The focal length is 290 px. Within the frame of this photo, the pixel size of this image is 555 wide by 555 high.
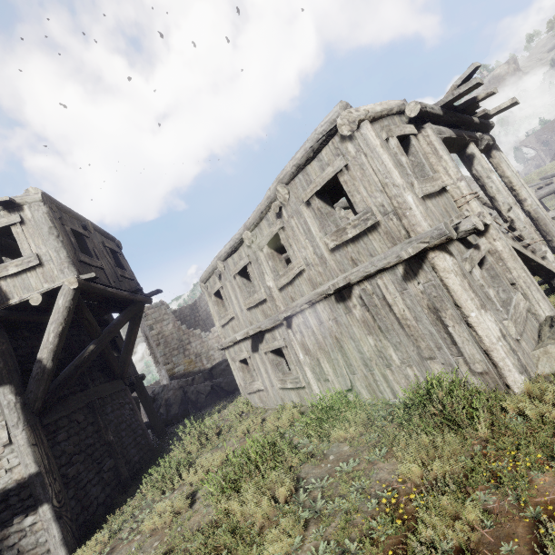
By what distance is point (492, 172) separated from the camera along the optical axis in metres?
7.44

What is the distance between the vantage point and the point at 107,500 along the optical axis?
26.5ft

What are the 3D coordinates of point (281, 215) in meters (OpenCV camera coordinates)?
(0.10, -1.57, 7.35)

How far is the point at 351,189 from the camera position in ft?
18.2

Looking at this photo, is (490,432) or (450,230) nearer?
(490,432)

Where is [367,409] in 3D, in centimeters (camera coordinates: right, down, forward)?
(182, 266, 588)

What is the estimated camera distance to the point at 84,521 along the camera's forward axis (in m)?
7.08

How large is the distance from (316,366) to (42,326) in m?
8.36

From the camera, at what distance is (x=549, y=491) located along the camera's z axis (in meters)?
2.76

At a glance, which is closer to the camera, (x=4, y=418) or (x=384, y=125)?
(x=384, y=125)

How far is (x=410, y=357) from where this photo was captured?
5550 millimetres

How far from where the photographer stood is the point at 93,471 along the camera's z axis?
8101 millimetres

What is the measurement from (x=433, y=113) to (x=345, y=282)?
430 centimetres

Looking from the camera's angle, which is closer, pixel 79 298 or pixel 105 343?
pixel 79 298

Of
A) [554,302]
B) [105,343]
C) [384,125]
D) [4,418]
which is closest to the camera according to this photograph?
[384,125]

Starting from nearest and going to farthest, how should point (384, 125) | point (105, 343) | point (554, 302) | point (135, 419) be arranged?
point (384, 125), point (554, 302), point (105, 343), point (135, 419)

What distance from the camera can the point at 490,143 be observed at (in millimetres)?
8580

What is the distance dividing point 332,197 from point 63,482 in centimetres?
1004

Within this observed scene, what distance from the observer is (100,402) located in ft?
32.2

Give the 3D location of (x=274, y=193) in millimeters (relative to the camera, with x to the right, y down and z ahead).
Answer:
(-62, -2107, 7222)

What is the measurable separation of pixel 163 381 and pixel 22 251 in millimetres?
20682

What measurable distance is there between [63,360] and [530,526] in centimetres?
1117

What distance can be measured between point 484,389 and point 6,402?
9.89 m
